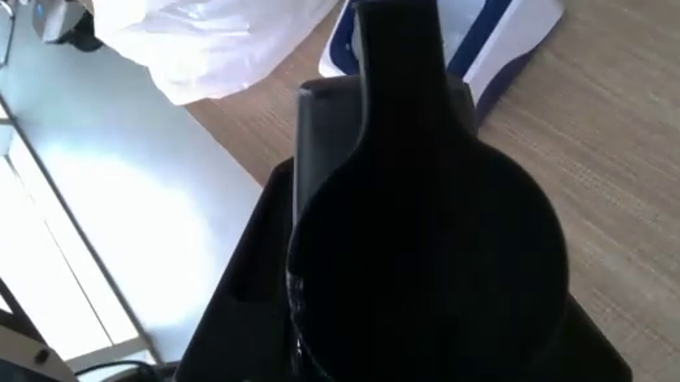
Guess how far the spot at 74,281 is from the lens.
1944 mm
Give me the direct distance from the spot at 74,281 to the spot at 307,11.
2110 mm
Give me the direct distance from the spot at 593,18 to the spot at 161,303.
1769 mm
the depth at the spot at 307,11?
302 mm
What's the camera depth reading for the spot at 501,137?
256 mm
What's the depth to the spot at 37,283?
1860 mm
Which is farther from the spot the photo was taken from, the spot at 161,303 or the spot at 672,156?
The spot at 161,303
